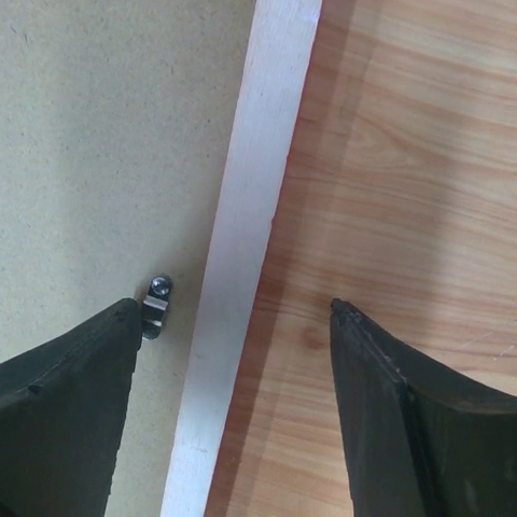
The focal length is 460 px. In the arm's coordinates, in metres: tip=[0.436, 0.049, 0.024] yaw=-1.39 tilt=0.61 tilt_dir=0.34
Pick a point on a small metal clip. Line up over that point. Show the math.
Small metal clip: pixel (156, 301)
Spot straight below the gripper: (229, 311)
Offset right in the picture: about -0.024 m
Offset up in the picture: about 0.001 m
Picture right, in the arm's axes = (cos(yaw), sin(yaw)) = (cos(-1.39), sin(-1.39)) = (0.180, -0.984)
Picture up, in the arm's axes = (-sin(yaw), cos(yaw)) = (0.984, 0.180)
Move = offset right * picture right + offset up * picture up = -0.024 * (0.180, -0.984) + 0.001 * (0.984, 0.180) = (-0.003, 0.024) m
Goal = tip + move = (0.436, 0.049) + (-0.003, 0.024) = (0.433, 0.073) m
Length of the move = sqrt((-0.003)^2 + 0.024^2) = 0.024 m
Lined up before moving (within 0.02 m)? 0.024 >= 0.02, so no
